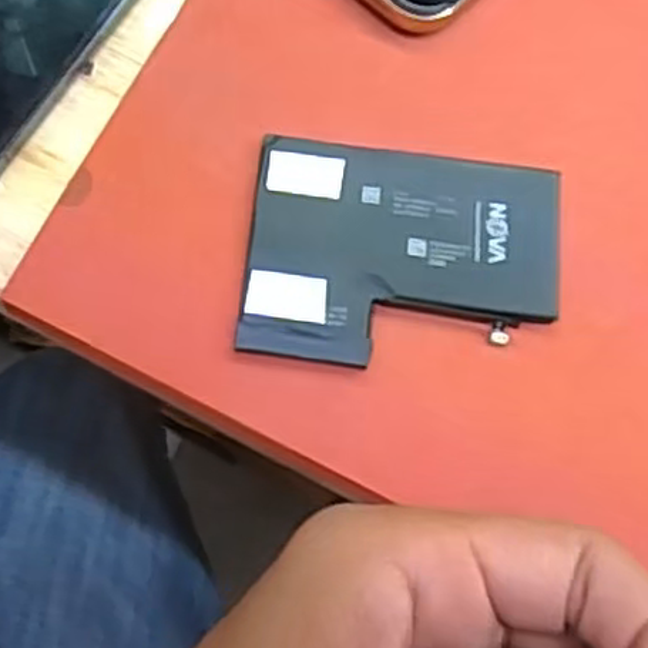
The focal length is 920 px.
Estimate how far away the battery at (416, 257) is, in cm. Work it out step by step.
Endpoints: (245, 254), (559, 254)
Actual span ≈ 9.0 cm
Apparent span = 559 - 245 = 314 px
Depth = focal length × actual span / apparent span = 920 × 9.0 / 314 = 26.4 cm
